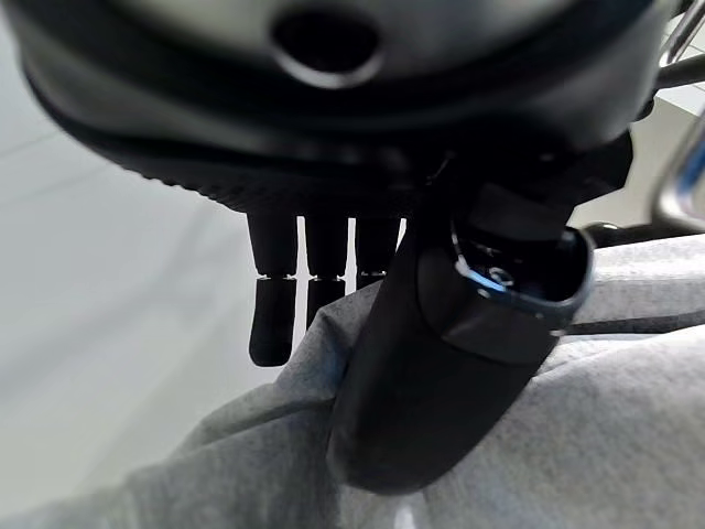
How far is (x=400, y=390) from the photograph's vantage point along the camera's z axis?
0.072 meters

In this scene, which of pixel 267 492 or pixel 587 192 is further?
pixel 267 492

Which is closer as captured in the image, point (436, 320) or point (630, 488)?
point (436, 320)

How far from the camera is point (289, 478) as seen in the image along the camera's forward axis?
9.4 centimetres

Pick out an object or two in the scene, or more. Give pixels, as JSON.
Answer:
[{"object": "cloth", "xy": [550, 441]}]

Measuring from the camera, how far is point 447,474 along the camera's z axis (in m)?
0.096

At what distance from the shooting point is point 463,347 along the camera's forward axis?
0.063 meters

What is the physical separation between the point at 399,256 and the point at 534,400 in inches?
2.50

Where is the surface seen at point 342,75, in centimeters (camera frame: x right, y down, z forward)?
(-0.4, -2.9, 4.7)

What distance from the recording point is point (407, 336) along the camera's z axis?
0.066 metres

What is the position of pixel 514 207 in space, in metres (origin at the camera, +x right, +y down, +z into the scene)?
(0.027, -0.013, 0.062)

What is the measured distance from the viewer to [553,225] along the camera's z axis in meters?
0.064

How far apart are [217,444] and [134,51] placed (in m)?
0.095

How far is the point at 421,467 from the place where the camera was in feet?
0.279

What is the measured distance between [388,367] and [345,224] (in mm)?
77

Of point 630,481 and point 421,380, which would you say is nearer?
point 421,380

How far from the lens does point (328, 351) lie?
0.101m

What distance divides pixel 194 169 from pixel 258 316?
0.092m
